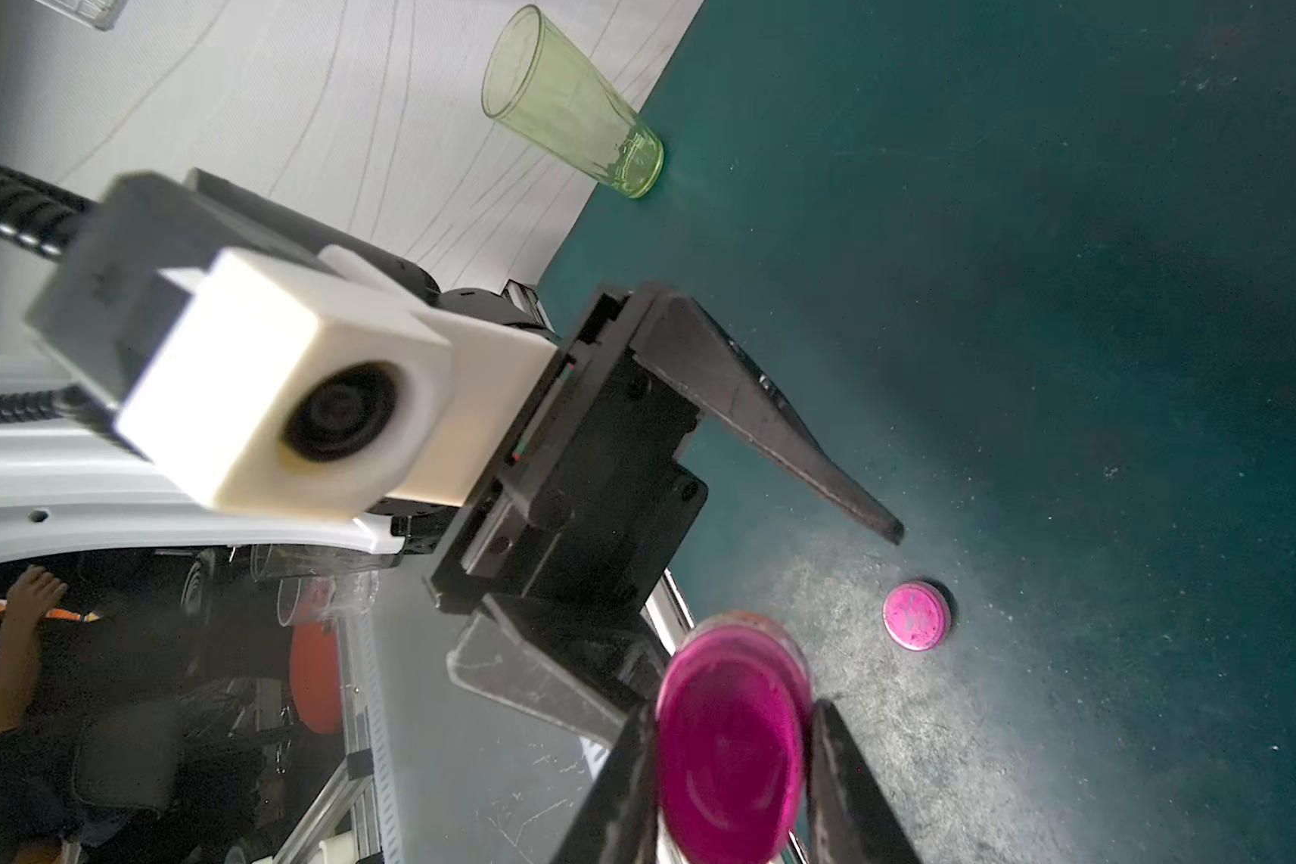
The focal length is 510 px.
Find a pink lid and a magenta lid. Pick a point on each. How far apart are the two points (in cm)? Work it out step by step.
Pink lid: at (918, 614), depth: about 27.4 cm
Magenta lid: at (736, 681), depth: about 9.1 cm
Gap in the image plane: about 11.2 cm
Depth gap = 27.4 - 9.1 = 18.3 cm
Total distance = sqrt(gap in the image plane^2 + depth gap^2) = sqrt(11.2^2 + 18.3^2) = 21.5 cm
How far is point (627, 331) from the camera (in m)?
0.145
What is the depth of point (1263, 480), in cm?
21.0
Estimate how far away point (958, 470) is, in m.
0.282
